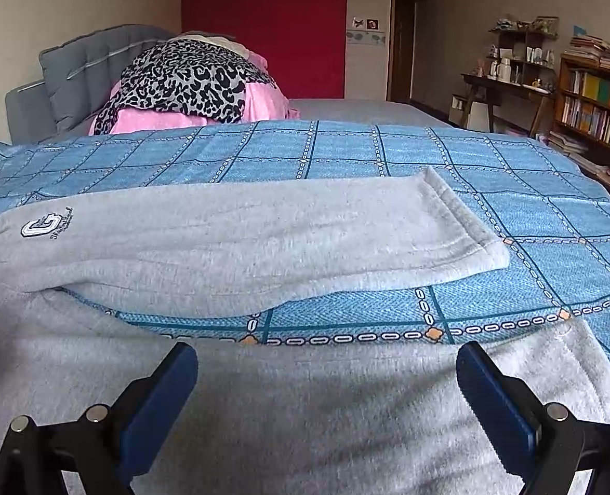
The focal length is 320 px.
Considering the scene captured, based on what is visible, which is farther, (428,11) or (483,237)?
(428,11)

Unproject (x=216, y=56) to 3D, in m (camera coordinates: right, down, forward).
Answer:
(-0.373, -0.785, 1.113)

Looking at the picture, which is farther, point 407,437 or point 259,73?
point 259,73

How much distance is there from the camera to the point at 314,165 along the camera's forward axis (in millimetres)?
518

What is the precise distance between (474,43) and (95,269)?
13.640 ft

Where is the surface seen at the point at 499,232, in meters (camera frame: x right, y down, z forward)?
(0.232, -0.019, 0.334)

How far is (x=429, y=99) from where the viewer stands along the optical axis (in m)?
4.10

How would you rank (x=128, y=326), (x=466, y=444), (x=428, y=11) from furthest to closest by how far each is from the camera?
(x=428, y=11)
(x=128, y=326)
(x=466, y=444)

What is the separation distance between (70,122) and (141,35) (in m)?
1.02

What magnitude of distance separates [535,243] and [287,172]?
14.61 inches

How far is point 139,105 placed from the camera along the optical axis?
954mm

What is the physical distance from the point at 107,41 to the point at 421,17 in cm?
484.2

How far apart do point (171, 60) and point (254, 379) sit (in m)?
1.32

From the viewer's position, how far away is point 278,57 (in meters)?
3.03

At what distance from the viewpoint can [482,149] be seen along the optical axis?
58.1 centimetres

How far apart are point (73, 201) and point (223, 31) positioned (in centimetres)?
344.0

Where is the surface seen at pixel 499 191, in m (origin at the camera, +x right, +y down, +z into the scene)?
(0.303, -0.091, 0.432)

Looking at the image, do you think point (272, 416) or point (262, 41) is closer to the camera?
point (272, 416)

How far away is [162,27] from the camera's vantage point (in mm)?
2374

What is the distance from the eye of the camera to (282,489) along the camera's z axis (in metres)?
0.11

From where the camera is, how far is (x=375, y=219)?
0.35 meters

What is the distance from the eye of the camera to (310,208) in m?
0.37

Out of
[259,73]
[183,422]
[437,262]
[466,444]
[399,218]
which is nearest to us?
[466,444]
